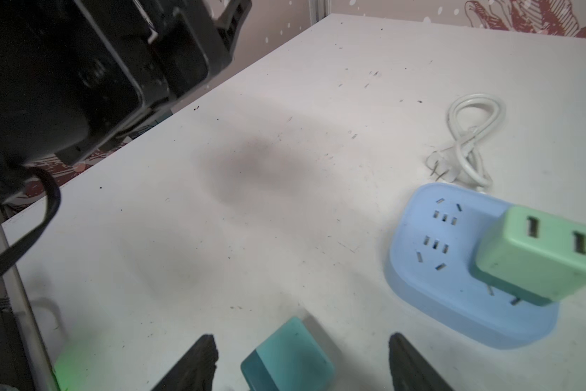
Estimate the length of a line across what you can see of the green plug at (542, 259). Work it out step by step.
Physical size: about 4.1 cm
Edge pixels: (532, 293), (557, 216)
Size in the image = sqrt((557 - 532)^2 + (293 - 216)^2) = 81 px
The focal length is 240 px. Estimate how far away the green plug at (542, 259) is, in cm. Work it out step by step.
Distance = focal length * physical size / size in the image = 240 * 4.1 / 81 = 12.1 cm
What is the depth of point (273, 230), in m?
0.231
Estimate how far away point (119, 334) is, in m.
0.192
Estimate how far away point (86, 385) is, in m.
0.173
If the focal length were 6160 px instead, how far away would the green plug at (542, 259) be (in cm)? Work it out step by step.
Distance = focal length * physical size / size in the image = 6160 * 4.1 / 81 = 311.8 cm
